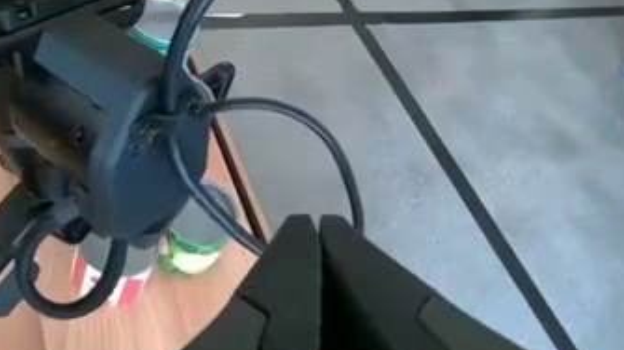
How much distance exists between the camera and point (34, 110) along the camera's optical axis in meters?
0.229

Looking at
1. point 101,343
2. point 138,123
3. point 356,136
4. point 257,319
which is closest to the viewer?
point 257,319

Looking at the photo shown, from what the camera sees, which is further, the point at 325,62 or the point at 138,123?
the point at 325,62

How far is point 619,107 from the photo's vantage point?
112.66 inches

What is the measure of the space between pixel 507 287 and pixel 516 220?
28.9 centimetres

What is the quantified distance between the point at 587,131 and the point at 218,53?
1602 mm

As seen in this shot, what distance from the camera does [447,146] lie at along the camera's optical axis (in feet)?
7.377

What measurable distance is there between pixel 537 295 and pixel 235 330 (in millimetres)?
2084

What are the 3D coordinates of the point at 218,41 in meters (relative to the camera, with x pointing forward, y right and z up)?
(2.112, -0.336, 0.476)

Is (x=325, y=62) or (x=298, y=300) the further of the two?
(x=325, y=62)

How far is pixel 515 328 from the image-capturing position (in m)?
1.875

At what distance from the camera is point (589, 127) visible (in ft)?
8.775

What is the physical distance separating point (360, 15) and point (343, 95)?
52.4 cm

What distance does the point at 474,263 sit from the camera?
1.963 m

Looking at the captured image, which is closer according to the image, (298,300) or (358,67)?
(298,300)

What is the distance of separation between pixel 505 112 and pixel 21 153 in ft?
7.920

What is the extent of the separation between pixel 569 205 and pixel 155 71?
2.325 metres

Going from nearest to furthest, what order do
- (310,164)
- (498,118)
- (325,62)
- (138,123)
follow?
(138,123) < (310,164) < (325,62) < (498,118)

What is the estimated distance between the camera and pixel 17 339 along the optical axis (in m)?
0.475

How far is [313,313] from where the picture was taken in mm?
71

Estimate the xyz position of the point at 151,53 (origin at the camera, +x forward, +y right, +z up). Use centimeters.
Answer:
(22.5, -6.2, 4.7)

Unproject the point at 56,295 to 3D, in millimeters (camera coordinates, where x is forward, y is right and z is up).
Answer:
(467, -204, -96)

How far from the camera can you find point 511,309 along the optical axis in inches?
75.37
